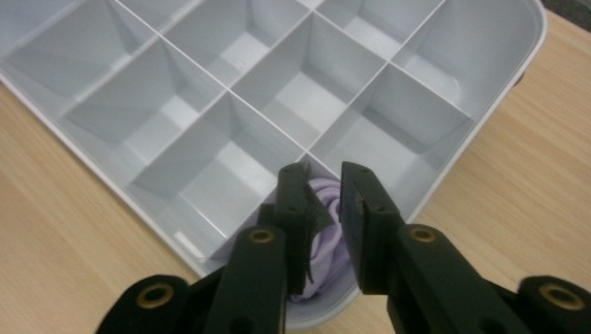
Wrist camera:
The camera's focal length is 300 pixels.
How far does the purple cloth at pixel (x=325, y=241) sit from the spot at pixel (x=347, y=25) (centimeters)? Approx. 19.7 centimeters
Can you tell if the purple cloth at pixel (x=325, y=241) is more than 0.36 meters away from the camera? No
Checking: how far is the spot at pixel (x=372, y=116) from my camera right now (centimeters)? Approx. 23.3 centimeters
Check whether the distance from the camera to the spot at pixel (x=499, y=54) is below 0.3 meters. Yes
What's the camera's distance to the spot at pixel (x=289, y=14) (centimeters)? Approx. 22.1 centimeters
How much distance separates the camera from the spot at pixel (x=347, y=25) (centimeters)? Approx. 26.1 centimeters
